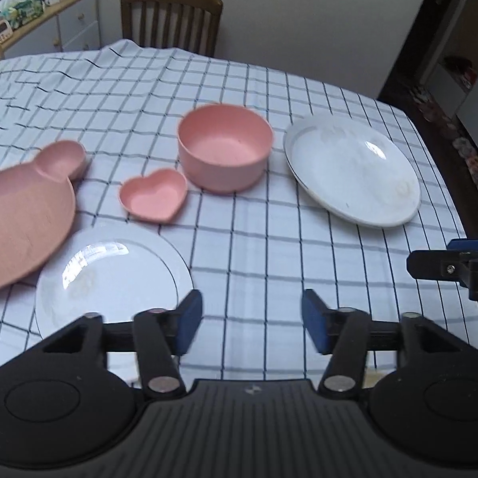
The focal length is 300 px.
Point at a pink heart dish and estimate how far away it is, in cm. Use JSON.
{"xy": [154, 198], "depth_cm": 32.6}
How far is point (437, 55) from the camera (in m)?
2.143
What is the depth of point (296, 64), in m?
1.141
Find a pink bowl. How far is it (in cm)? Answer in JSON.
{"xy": [226, 146], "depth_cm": 38.4}
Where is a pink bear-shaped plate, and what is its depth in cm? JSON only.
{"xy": [4, 218], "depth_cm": 26.6}
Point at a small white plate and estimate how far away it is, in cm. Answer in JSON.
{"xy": [112, 278], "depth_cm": 26.2}
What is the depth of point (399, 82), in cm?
242.1
